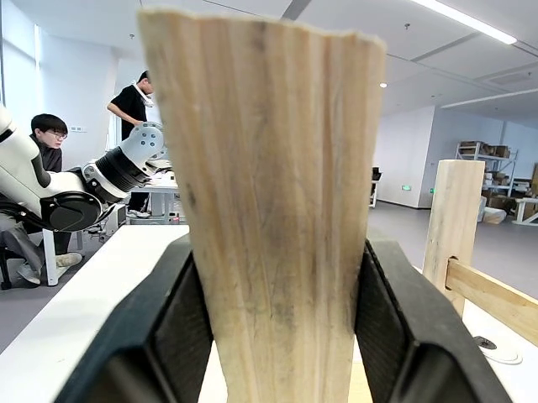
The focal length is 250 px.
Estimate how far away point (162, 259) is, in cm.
6.8
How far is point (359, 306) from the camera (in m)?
0.074
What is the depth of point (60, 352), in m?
0.294
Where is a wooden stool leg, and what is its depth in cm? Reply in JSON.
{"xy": [269, 211], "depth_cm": 6.1}
